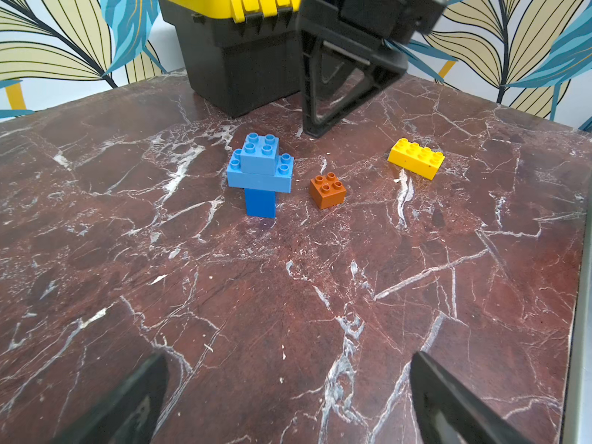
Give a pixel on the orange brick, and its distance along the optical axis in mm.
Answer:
(328, 189), 284 mm

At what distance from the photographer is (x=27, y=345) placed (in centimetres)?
18.5

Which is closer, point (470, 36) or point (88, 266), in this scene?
point (88, 266)

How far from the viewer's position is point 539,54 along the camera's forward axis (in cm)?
48.4

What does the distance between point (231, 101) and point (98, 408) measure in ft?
1.305

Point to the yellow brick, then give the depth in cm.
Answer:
(415, 157), 33.9 cm

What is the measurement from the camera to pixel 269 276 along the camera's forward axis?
0.776 ft

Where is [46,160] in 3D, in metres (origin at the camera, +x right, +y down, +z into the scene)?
(-0.334, -0.077, 0.318)

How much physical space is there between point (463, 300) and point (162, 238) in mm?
297

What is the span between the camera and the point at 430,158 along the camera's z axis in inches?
13.35

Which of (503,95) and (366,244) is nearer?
(366,244)

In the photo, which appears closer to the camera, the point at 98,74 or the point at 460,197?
the point at 460,197

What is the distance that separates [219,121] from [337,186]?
0.239 m

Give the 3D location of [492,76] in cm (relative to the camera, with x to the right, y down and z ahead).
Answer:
(41.5, -28.9, 54.2)

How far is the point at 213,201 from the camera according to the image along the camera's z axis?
11.51 inches

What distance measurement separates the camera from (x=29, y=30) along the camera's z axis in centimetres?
36.6

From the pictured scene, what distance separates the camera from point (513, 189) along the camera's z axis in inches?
13.39

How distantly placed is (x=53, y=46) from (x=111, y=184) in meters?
0.302

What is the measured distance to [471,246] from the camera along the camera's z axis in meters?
0.276
